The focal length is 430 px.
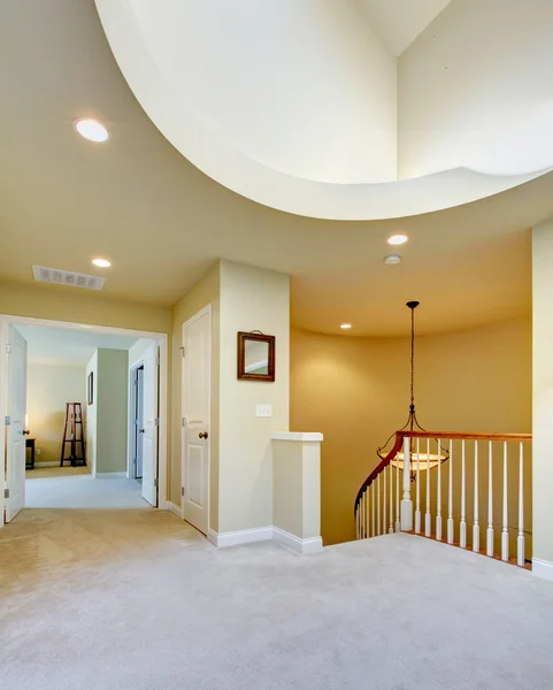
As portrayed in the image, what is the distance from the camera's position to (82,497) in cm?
573

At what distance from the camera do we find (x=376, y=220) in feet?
9.68

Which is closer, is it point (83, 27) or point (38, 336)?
point (83, 27)

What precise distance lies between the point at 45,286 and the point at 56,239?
4.31 feet

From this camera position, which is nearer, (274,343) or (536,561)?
(536,561)

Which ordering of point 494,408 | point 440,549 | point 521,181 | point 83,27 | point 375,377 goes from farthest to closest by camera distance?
point 375,377, point 494,408, point 440,549, point 521,181, point 83,27

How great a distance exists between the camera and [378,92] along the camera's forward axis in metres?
3.45

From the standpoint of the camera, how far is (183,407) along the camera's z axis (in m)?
4.52

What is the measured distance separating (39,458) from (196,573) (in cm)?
859

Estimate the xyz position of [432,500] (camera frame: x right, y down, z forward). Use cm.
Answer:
(249, 248, 681)

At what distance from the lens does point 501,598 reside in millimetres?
2549

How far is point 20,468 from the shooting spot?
489cm

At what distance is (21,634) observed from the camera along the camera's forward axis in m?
2.12

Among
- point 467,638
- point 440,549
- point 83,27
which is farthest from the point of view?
point 440,549

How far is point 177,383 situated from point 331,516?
3745 millimetres

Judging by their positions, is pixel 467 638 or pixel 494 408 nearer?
pixel 467 638

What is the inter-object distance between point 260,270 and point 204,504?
216cm

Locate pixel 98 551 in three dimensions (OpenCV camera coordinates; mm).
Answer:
(-1421, 1646, 3416)

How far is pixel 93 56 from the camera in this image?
1.63m

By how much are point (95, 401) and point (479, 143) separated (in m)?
7.52

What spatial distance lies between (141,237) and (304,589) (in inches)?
105

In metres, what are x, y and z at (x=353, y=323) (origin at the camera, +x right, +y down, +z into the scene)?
(1.13, -0.31, 6.29)

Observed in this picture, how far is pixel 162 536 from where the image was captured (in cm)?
380
